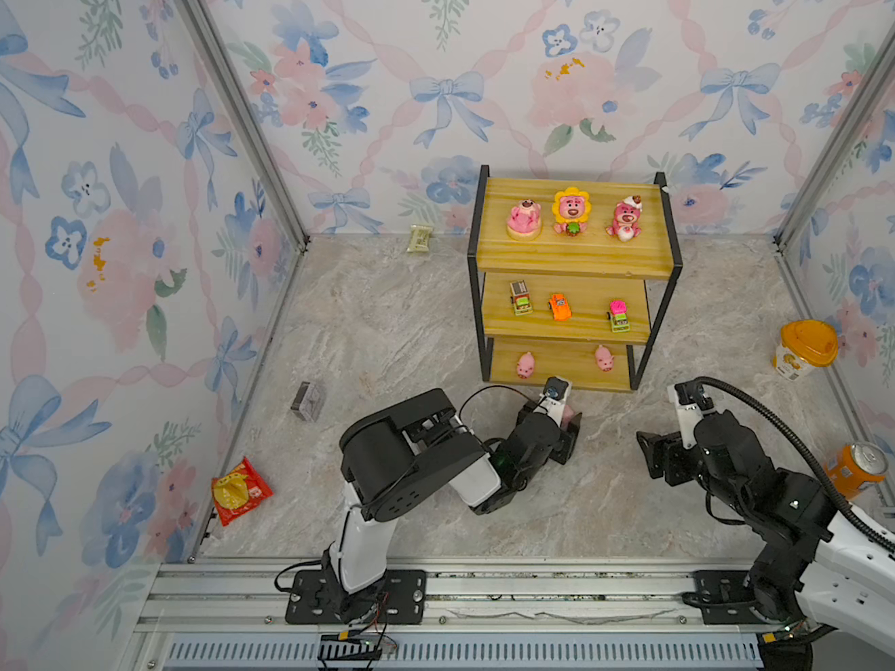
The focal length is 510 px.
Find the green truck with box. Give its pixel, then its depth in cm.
(519, 291), 85.5 cm
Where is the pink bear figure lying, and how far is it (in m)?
(625, 219), 0.716 m
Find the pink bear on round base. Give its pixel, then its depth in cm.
(526, 222), 72.8 cm
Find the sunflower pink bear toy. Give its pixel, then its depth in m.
(571, 207), 0.721 m
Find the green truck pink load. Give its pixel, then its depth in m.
(619, 314), 0.835 m
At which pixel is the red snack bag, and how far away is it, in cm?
(242, 489), 82.2 cm
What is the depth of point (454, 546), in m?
0.806
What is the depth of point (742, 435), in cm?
59.9
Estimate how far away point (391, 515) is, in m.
0.497
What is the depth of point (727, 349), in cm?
103.6
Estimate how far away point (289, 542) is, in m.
0.807
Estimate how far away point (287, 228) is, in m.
1.202
